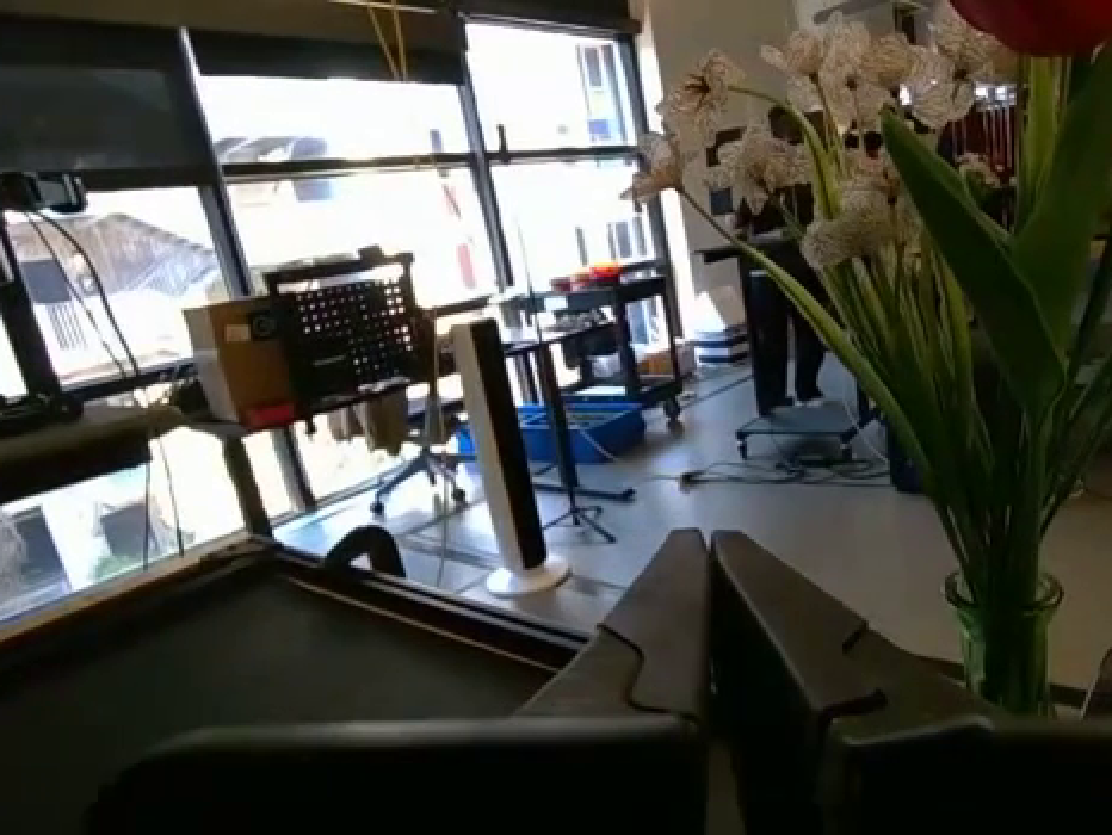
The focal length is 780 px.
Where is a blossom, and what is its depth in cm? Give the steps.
Position in the image: (693, 106)
Opposite edges: (677, 130), (738, 69)
Apparent size = √((738 - 677)² + (130 - 69)²) = 86 px
True size ≈ 2.5 cm
Depth = focal length · true size / apparent size = 780 · 2.5 / 86 = 22.7 cm
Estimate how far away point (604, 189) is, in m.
5.261
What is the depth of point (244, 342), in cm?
227.0
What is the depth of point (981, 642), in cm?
24.5
